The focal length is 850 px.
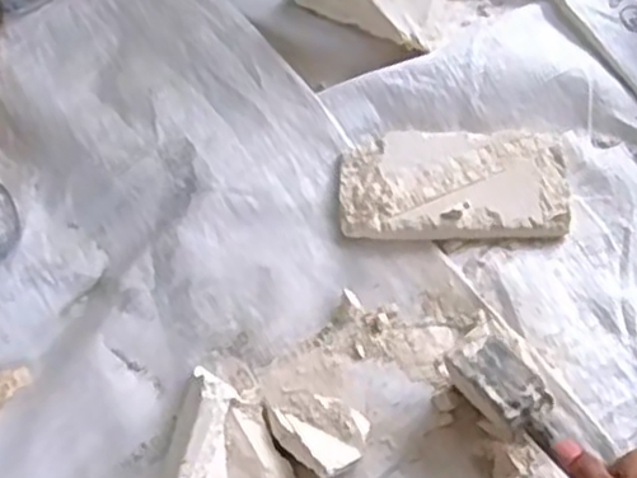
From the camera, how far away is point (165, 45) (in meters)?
0.84

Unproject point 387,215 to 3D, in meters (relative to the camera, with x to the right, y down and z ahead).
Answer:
(0.059, -0.020, 0.720)

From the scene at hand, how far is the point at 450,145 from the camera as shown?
0.74 metres

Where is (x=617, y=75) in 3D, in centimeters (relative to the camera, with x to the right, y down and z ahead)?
(28.0, -15.4, 76.6)

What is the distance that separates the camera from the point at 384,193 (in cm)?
72.7

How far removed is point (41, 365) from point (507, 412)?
0.39 meters

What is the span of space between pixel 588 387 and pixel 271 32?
44.5 centimetres

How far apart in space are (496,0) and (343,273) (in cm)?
31.2

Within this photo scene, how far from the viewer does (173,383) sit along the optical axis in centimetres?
71.7

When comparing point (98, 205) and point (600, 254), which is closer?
point (600, 254)

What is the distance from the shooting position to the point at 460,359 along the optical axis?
2.080 ft

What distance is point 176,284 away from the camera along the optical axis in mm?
735

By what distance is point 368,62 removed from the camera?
0.81m

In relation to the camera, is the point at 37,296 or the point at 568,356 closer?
the point at 568,356

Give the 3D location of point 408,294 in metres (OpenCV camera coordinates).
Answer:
(0.077, 0.047, 0.720)

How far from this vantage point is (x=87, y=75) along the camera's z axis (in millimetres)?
844

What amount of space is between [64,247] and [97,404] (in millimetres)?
149

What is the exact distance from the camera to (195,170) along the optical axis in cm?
76.1

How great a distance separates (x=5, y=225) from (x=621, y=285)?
519 mm

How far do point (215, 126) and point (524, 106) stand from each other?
28.4cm
